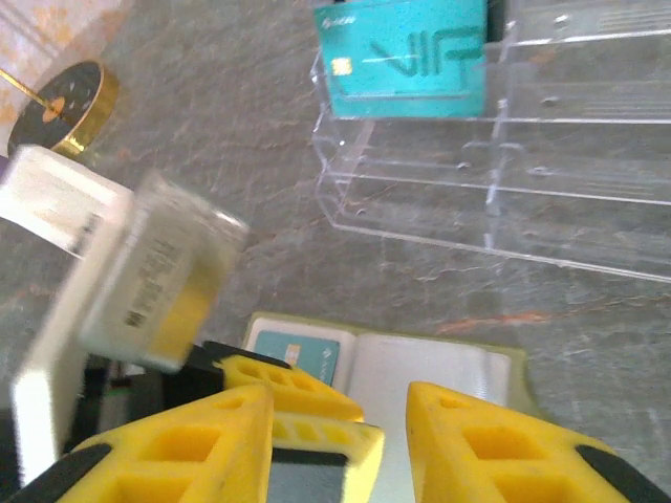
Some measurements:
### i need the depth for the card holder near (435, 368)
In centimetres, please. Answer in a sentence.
The depth of the card holder near (435, 368) is 19.6 centimetres.

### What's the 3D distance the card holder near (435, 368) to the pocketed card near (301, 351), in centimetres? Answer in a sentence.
Going straight from the card holder near (435, 368) to the pocketed card near (301, 351) covers 7.4 centimetres.

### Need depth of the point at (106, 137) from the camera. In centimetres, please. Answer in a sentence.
From the viewpoint of this photo, the point at (106, 137) is 43.9 centimetres away.

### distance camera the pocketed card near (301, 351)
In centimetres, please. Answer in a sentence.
The estimated depth of the pocketed card near (301, 351) from the camera is 22.8 centimetres.

